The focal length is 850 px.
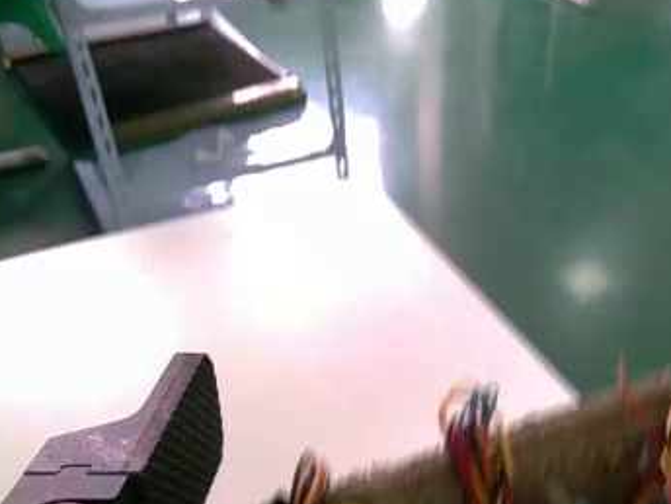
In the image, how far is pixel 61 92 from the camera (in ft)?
6.801

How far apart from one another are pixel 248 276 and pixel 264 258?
37mm

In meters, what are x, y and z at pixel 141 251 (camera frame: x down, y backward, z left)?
(0.002, -1.096, 0.236)

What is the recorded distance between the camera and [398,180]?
8.246ft

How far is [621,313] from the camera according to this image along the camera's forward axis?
193.9 cm

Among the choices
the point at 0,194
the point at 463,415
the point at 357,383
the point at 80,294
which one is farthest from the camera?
the point at 0,194

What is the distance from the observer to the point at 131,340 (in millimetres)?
950

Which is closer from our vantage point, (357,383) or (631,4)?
(357,383)

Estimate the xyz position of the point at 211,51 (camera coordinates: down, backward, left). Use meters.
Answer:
(-0.496, -2.239, 0.301)

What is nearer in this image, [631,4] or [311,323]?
[311,323]

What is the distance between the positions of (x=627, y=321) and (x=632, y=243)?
0.326m

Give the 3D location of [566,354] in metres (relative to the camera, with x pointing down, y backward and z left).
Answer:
(0.228, -1.837, -0.515)

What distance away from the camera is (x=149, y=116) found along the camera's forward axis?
1924 millimetres

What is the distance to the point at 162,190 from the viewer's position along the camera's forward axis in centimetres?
191.4

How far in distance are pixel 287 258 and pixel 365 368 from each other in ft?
0.739

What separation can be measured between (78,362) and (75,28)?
2.646ft

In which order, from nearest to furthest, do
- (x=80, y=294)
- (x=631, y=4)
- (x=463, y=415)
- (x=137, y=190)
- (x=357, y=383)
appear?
(x=463, y=415), (x=357, y=383), (x=80, y=294), (x=137, y=190), (x=631, y=4)

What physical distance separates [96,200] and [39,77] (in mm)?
394

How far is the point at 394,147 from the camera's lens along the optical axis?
268.0 cm

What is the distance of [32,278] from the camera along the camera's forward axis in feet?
3.521

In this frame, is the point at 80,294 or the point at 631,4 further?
the point at 631,4

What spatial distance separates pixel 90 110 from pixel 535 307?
3.452ft

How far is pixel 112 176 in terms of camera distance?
179.5 centimetres
